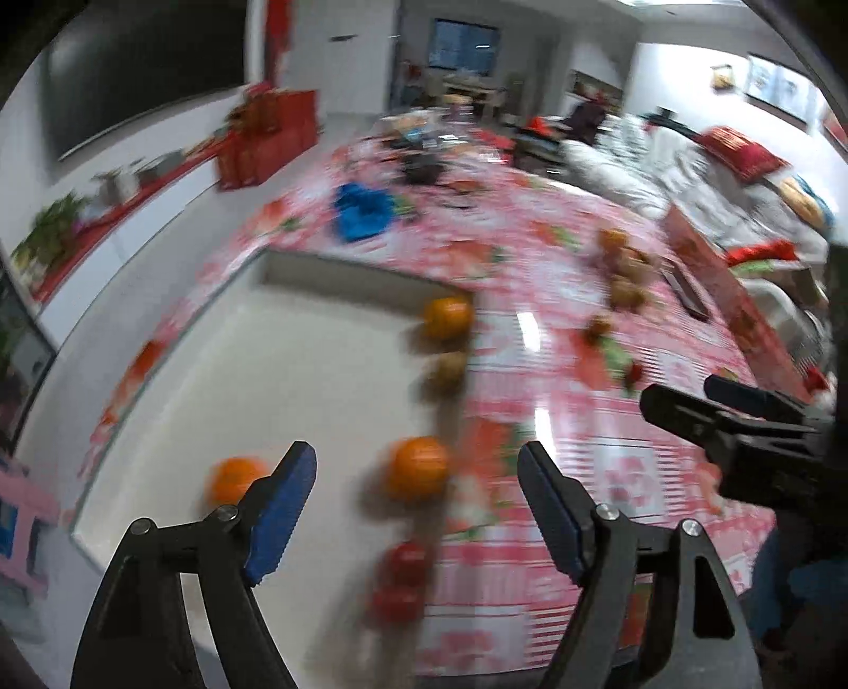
The width across the large orange @ 416,475 works out to 3.2 centimetres.
Of the cherry tomato @ 407,561 and the white tray @ 301,350, the one sitting further away is the white tray.
Judging by eye, the large orange @ 416,475 is 16.1 centimetres from the camera.
